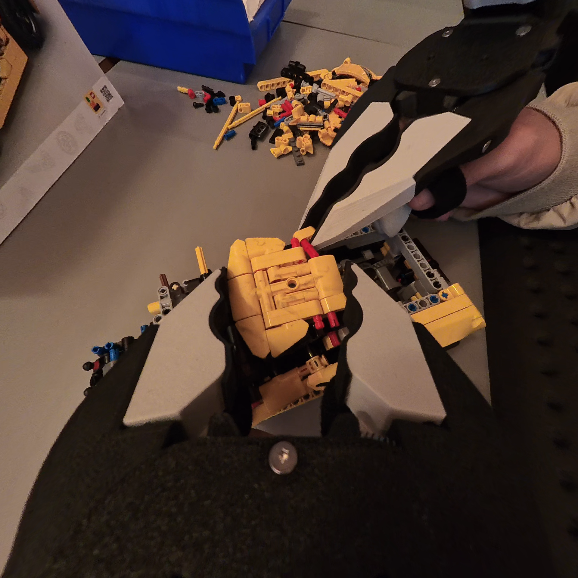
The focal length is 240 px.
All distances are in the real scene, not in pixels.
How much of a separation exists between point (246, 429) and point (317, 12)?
2.061ft

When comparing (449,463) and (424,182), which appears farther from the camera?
(424,182)

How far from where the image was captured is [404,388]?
2.66 inches

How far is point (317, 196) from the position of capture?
0.15 metres

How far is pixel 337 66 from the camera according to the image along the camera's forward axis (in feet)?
1.15

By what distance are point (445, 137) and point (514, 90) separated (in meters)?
0.04

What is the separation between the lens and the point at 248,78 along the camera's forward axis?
1.078 feet

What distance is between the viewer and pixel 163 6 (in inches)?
10.41

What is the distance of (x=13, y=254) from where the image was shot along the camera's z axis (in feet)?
0.68

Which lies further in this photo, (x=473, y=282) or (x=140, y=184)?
(x=140, y=184)

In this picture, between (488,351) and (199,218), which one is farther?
(199,218)

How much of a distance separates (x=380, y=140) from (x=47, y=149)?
299 mm

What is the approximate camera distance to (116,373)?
2.79 inches

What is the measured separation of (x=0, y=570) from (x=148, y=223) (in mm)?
237

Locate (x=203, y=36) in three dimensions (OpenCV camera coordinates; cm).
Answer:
(-10.0, -29.3, 28.1)

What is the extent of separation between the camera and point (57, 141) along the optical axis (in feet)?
0.78

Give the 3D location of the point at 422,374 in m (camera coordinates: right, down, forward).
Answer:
(0.039, 0.025, 0.072)

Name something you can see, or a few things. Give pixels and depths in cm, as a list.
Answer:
- partly built brick car [438,315]: 14.6 cm
- blue bin [175,34]: 28.7 cm
- black perforated mat [531,344]: 17.7 cm
- booklet [53,141]: 23.3 cm
